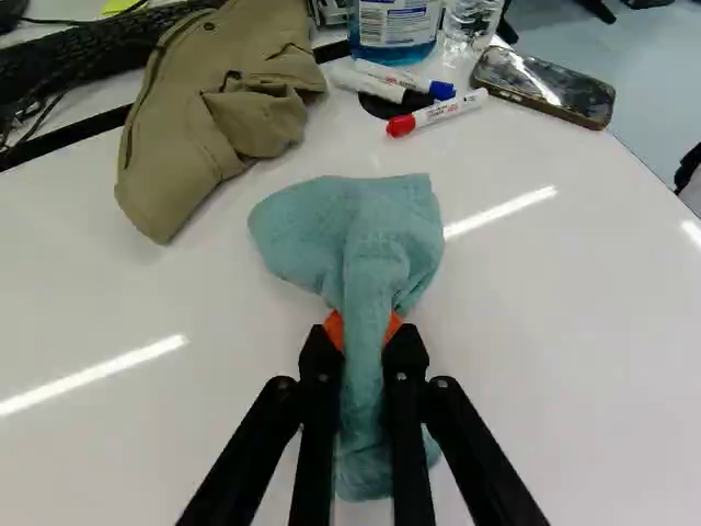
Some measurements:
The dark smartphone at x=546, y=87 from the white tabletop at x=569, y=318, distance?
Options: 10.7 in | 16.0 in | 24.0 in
10.7 in
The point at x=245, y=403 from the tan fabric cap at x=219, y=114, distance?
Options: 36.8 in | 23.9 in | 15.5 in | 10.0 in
10.0 in
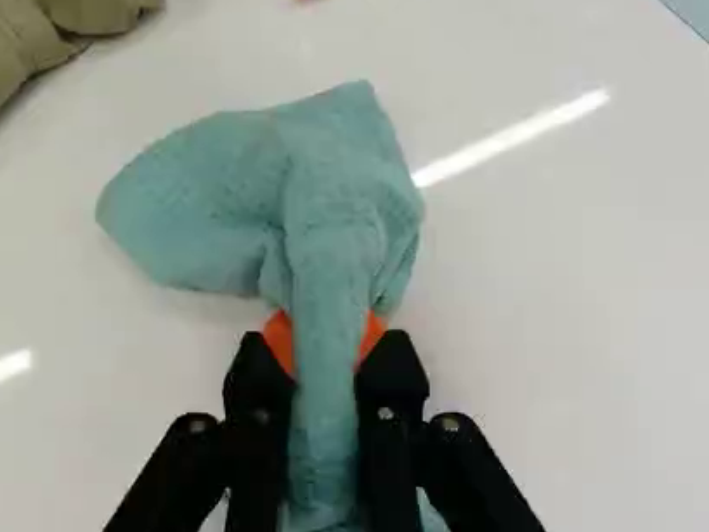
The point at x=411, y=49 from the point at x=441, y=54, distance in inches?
0.8 in.
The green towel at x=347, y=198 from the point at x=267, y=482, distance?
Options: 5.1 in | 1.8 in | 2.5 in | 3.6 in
3.6 in
